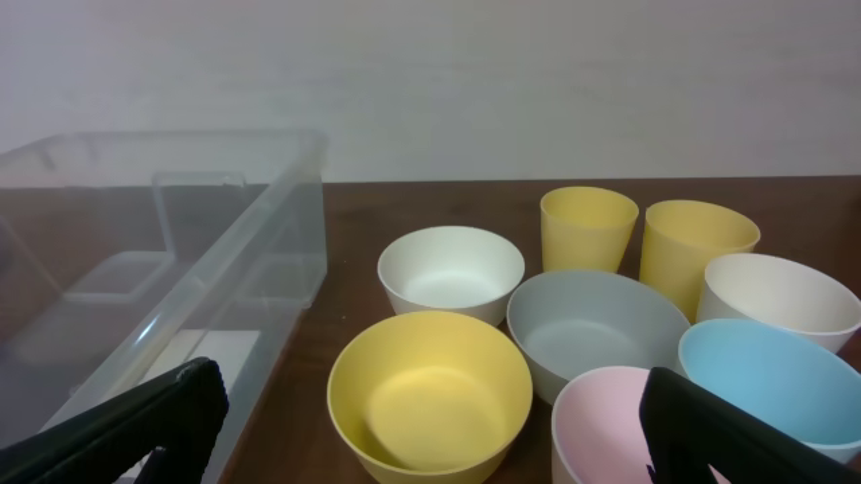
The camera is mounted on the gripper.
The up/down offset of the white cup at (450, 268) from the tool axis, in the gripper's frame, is 12 cm down.
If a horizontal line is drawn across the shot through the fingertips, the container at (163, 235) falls above it.
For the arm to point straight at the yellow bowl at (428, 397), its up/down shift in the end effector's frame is 15 cm down.
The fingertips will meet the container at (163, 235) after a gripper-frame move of 27 cm left, 11 cm down and 33 cm forward.
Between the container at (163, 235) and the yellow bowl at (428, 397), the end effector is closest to the yellow bowl.
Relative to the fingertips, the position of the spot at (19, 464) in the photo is lower.
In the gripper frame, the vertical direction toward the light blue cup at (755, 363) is down.
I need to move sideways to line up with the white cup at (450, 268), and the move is 2 cm right.
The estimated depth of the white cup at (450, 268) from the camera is 41 cm.
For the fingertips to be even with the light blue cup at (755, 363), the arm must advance 12 cm.
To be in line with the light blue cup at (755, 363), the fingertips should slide 18 cm right.
